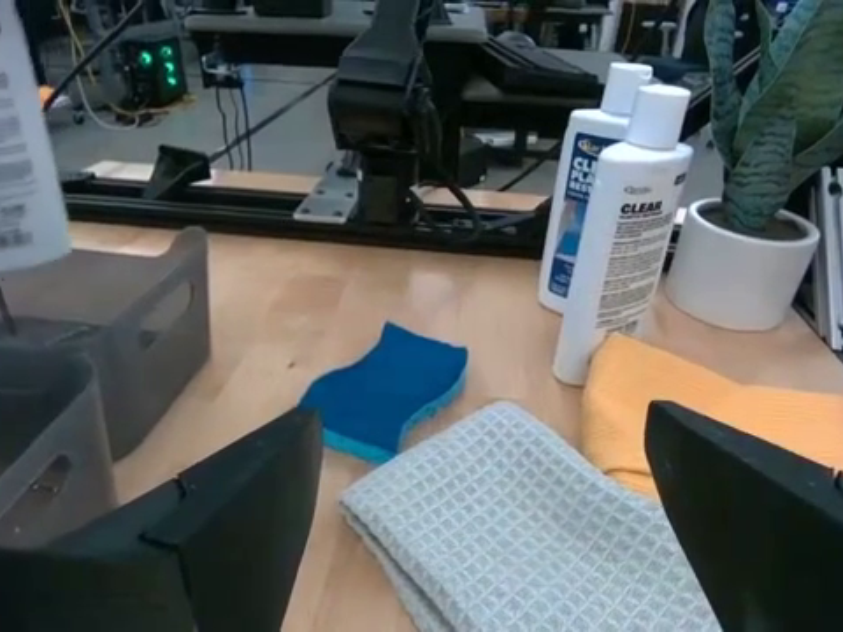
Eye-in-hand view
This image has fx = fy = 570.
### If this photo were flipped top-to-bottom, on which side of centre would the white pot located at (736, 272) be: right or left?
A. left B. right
B

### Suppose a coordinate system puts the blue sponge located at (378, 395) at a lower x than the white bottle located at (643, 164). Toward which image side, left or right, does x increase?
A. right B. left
A

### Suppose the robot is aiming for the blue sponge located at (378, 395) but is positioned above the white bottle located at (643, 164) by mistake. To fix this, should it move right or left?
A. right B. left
B

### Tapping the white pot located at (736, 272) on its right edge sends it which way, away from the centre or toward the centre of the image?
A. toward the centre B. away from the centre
A

